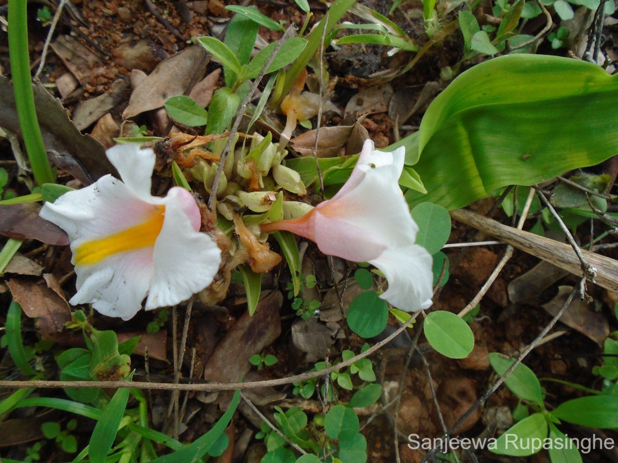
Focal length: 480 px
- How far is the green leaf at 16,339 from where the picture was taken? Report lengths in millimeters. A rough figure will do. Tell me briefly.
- 180 millimetres, roughly.
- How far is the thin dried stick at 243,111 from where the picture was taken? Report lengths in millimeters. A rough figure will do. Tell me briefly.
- 167 millimetres, roughly.
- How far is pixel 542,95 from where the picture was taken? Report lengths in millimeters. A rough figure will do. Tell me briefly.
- 171 millimetres, roughly.
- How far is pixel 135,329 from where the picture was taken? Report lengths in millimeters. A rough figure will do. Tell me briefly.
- 201 millimetres, roughly.
